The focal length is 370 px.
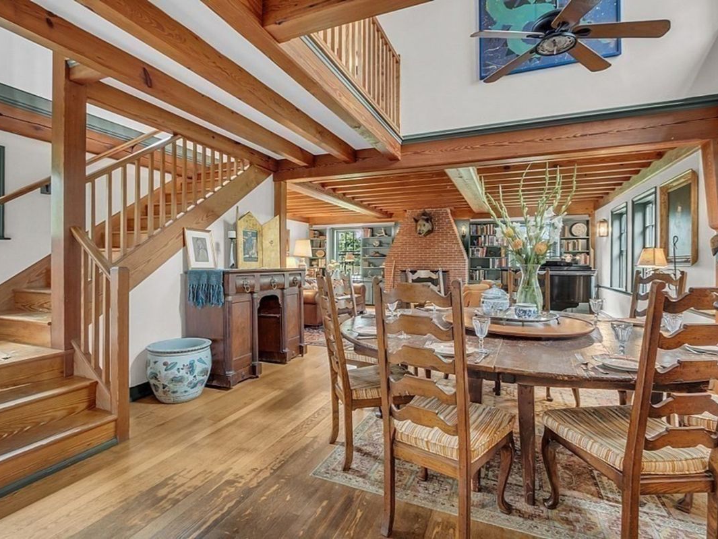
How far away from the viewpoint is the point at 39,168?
332 cm

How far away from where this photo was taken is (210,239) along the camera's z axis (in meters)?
3.67

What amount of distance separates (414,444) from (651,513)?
1.17 metres

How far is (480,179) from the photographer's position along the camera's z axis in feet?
18.8

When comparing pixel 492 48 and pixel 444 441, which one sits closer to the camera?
pixel 444 441

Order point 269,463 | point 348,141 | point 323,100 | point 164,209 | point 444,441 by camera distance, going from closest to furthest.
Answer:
point 444,441
point 269,463
point 323,100
point 164,209
point 348,141

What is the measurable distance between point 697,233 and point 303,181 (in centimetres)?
438

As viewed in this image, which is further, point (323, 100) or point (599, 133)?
point (599, 133)

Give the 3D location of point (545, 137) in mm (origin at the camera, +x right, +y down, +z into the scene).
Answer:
(1759, -1252, 3551)

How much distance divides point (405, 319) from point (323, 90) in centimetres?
185

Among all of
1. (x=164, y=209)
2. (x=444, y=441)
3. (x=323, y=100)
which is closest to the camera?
(x=444, y=441)

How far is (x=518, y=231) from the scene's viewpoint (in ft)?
8.23

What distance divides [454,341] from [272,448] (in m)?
1.54

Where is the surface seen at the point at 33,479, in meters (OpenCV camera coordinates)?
(-1.66, 1.07, 1.88)

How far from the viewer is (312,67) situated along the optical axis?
2.35m

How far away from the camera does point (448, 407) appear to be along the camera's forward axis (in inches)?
69.2

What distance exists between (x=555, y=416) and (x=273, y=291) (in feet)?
9.78

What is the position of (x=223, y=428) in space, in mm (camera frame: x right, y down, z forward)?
(-926, 1085, 2534)

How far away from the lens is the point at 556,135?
11.5ft

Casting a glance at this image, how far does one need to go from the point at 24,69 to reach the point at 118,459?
11.3ft

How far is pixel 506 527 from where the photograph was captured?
161 centimetres

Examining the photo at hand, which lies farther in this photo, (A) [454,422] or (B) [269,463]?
(B) [269,463]

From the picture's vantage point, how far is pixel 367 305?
950 cm
